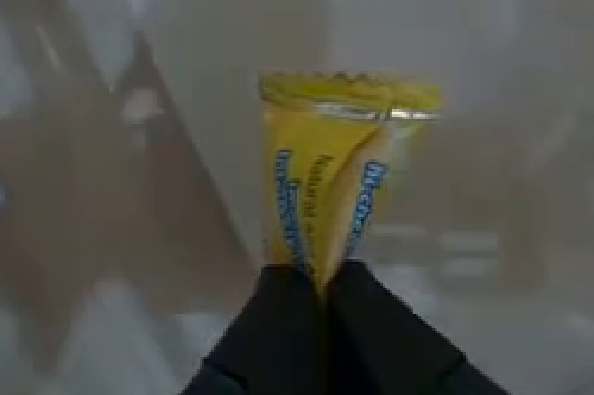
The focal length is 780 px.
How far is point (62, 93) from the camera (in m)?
0.137
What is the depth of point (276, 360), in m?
0.074
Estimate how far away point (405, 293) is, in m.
0.141
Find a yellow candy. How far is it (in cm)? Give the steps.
Pixel: (340, 177)
Edge pixels: (350, 74), (350, 251)
Size in pixels = 251 - 74 = 177 px
Real size ~ 2.3 cm
Depth = focal length * real size / size in pixels = 780 * 2.3 / 177 = 10.1 cm
